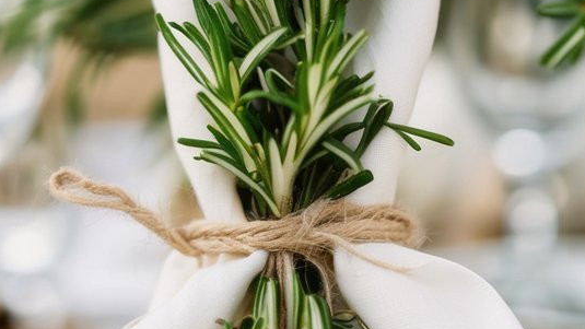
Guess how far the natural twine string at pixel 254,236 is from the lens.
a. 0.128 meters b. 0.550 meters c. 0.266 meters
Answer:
b
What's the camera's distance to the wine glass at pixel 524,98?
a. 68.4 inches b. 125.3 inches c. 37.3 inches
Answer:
c
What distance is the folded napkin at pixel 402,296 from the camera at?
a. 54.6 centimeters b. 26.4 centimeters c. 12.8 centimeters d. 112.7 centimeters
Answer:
a
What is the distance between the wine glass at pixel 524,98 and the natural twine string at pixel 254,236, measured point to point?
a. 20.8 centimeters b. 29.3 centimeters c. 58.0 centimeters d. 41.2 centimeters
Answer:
d
